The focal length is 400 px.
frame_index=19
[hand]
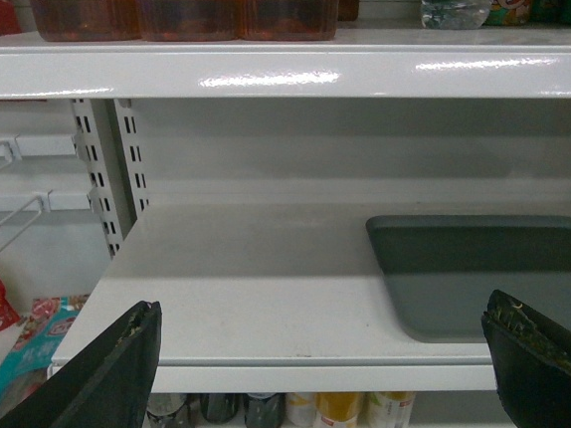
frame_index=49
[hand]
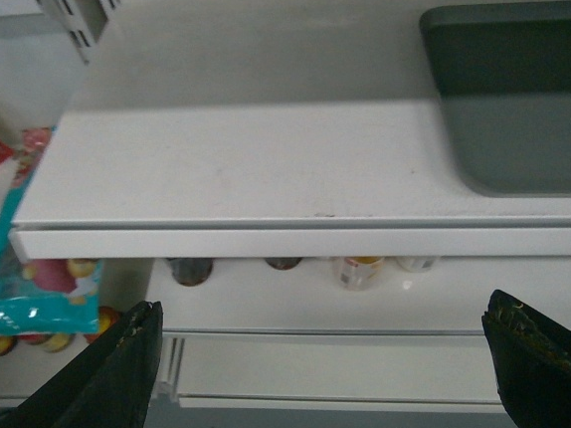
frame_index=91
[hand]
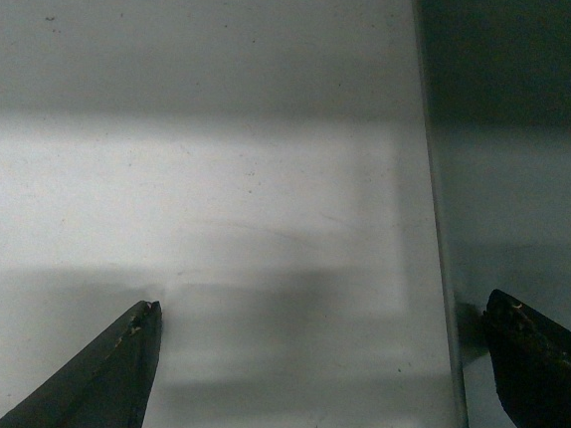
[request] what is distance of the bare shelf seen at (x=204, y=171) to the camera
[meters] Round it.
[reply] approximately 0.11 meters
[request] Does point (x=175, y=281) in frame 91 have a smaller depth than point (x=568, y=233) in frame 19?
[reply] yes
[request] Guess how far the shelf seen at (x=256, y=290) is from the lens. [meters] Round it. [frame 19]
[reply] approximately 0.50 meters
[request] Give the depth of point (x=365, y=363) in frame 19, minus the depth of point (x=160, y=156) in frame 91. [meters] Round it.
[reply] 0.29 meters
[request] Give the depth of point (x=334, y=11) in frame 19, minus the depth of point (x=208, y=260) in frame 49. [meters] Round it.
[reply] -0.32 meters
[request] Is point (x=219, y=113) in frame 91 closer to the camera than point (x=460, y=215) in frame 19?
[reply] yes
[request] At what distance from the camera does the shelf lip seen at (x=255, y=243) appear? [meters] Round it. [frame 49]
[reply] approximately 0.31 meters
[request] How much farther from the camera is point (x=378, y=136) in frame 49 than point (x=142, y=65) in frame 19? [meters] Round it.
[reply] 0.09 meters
